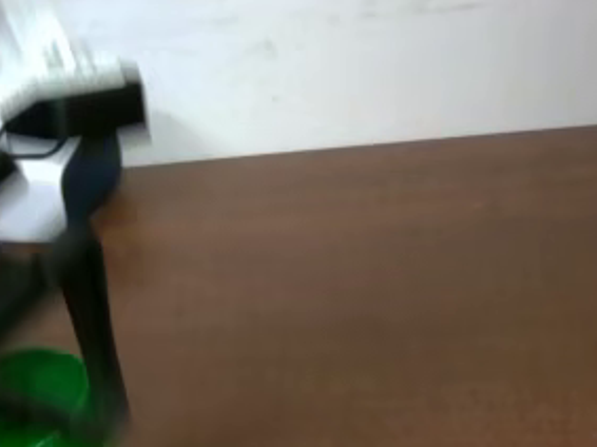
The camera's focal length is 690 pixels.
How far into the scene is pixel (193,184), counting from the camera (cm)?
60.5cm
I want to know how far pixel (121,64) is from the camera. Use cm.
60.9cm
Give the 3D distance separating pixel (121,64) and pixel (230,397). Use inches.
14.2in
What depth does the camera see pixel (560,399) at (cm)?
32.9cm
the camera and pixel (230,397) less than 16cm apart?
no
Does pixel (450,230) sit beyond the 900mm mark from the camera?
no
